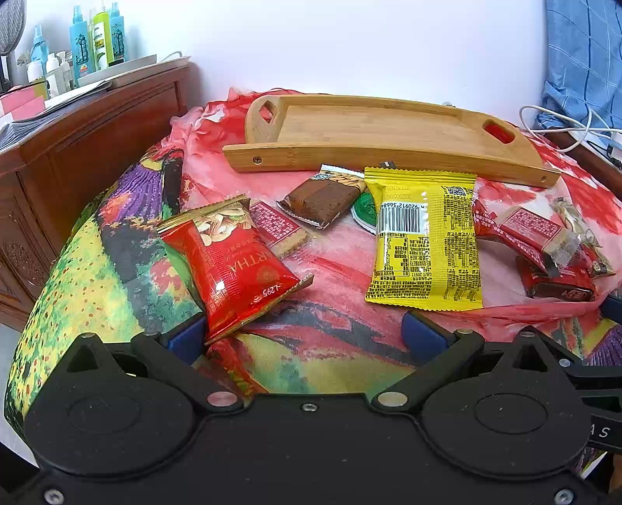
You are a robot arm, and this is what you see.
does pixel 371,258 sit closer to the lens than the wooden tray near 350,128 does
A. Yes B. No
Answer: A
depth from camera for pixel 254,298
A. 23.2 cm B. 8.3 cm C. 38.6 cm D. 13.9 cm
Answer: D
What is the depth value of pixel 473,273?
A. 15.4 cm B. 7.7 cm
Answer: A
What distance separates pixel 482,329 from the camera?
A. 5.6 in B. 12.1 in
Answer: A
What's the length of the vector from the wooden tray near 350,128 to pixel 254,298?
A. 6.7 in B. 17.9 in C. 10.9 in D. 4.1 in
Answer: C
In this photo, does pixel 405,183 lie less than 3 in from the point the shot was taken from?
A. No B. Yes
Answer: A
